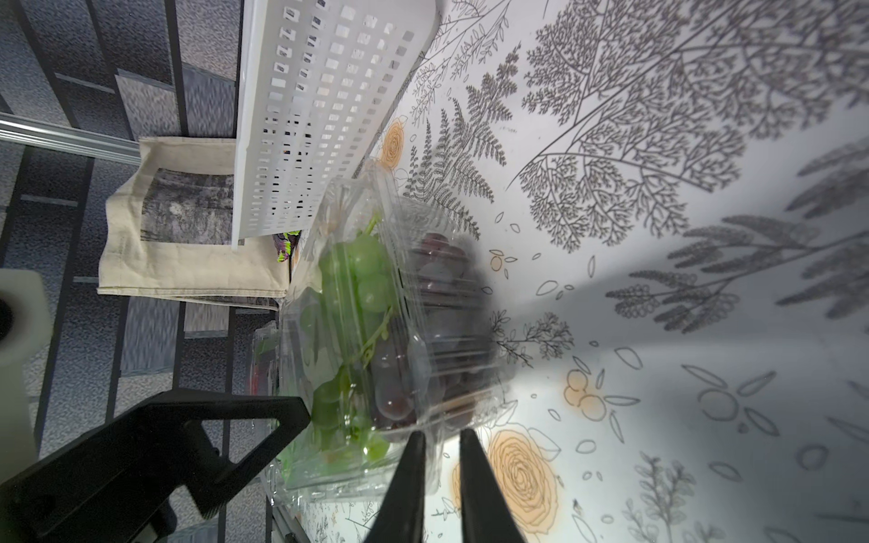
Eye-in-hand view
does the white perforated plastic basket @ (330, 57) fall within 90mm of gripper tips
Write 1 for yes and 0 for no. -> 0
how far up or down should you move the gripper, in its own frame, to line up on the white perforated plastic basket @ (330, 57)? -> up: 116mm
